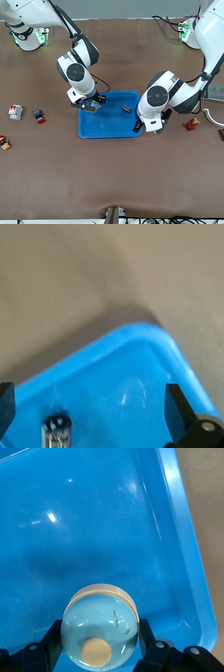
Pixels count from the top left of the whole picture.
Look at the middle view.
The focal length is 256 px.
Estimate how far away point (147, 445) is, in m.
0.27
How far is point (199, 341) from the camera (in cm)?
24.7
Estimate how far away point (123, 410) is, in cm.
26.5
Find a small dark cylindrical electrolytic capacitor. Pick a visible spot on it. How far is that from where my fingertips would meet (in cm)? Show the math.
Where the fingertips would meet: pixel (89, 397), depth ≈ 16.4 cm
Small dark cylindrical electrolytic capacitor: pixel (55, 436), depth ≈ 24.8 cm
Ahead = object depth − fingertip depth = 24.8 − 16.4 = 8.4 cm
Right of the fingertips ≈ -3.9 cm
Down from the fingertips ≈ 7.0 cm
Total distance = √(ahead² + right² + down²) = √(8.4² + (-3.9)² + 7.0²) = 11.6 cm
